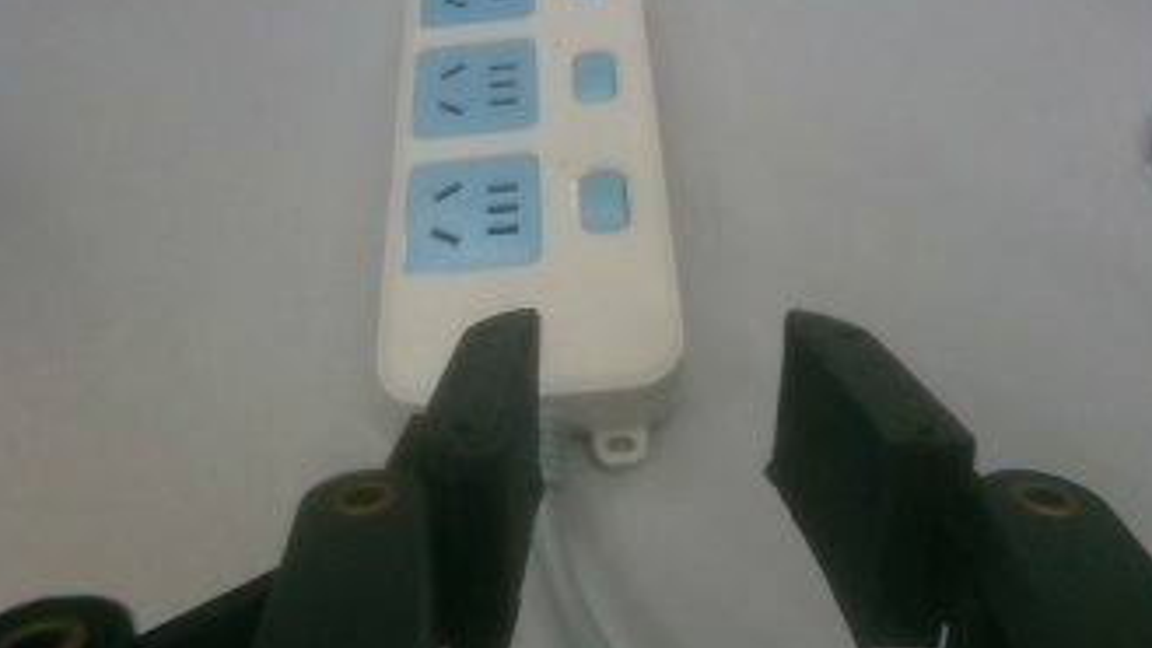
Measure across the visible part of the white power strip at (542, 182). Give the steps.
Real size: about 7.0 cm
Opposite edges: (392, 174), (661, 190)
Size in pixels = sqrt((661 - 392)^2 + (190 - 174)^2) = 269 px
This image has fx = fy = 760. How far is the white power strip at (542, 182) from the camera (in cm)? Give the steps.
Depth = focal length * real size / size in pixels = 760 * 7.0 / 269 = 19.8 cm
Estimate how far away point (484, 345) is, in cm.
9.5
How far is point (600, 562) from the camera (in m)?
0.176
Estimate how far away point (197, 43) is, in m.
0.268
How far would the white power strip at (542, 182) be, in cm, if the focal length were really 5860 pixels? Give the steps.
Depth = focal length * real size / size in pixels = 5860 * 7.0 / 269 = 152.5 cm
